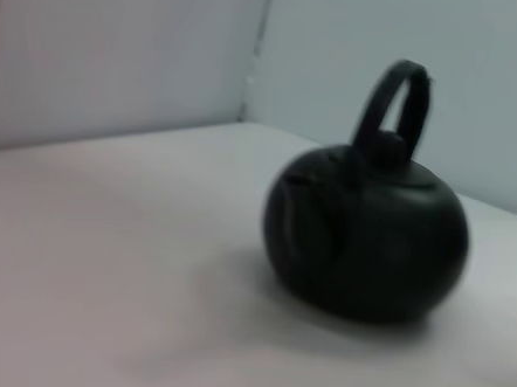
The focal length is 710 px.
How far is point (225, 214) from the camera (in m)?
0.557
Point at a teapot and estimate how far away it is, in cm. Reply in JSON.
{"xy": [366, 229], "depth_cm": 40.3}
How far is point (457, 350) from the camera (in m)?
0.429
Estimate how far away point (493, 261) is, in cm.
62.1
